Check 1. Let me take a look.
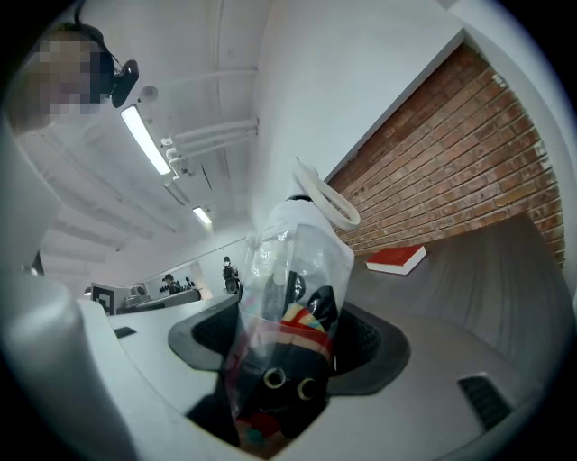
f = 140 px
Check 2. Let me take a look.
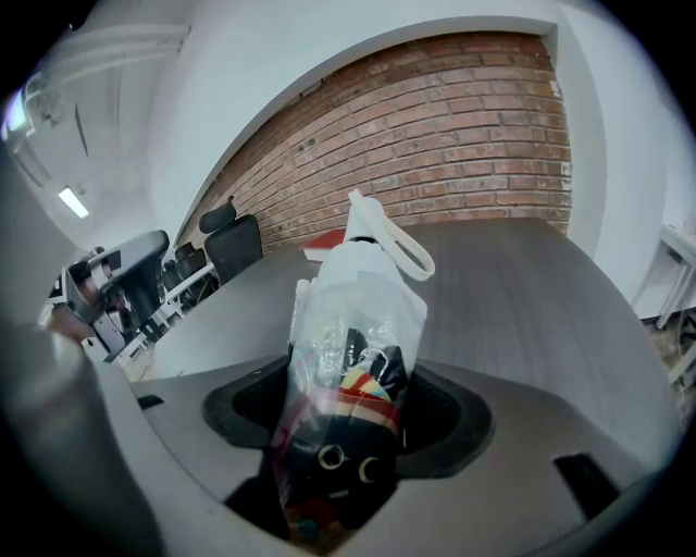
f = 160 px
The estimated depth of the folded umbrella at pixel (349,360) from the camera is 55 millimetres.
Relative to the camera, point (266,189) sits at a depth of 930 millimetres.
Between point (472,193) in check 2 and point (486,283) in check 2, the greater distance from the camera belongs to point (472,193) in check 2.
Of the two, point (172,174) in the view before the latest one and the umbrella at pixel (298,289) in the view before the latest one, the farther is point (172,174) in the view before the latest one.
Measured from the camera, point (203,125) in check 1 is 1716 millimetres away.
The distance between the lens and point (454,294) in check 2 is 235 millimetres.
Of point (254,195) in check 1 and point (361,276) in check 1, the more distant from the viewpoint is point (254,195) in check 1.
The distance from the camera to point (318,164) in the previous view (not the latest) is 1057 millimetres.
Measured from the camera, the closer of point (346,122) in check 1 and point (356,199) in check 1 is point (346,122) in check 1.
